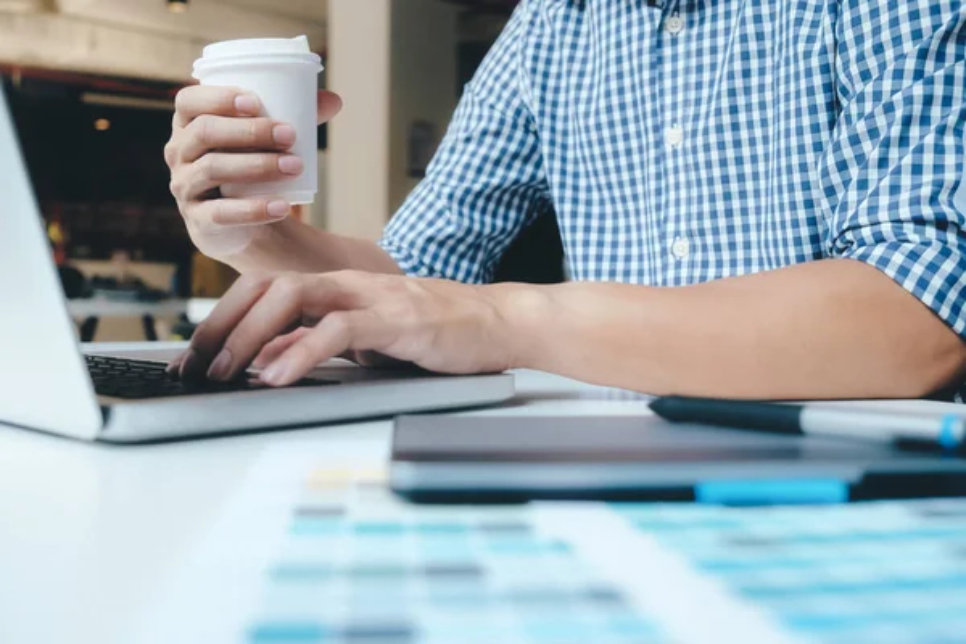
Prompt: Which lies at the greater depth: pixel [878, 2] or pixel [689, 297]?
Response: Pixel [878, 2].

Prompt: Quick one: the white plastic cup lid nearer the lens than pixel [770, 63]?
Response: Yes.

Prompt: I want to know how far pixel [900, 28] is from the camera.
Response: About 96.8 cm.

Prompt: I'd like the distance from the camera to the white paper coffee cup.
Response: About 88.5 cm.

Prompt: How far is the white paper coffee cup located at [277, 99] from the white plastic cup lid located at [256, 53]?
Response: About 3.1 cm.

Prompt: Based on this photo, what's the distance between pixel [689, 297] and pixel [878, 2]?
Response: About 29.0 cm.

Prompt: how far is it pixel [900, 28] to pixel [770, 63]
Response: About 18.0 cm.

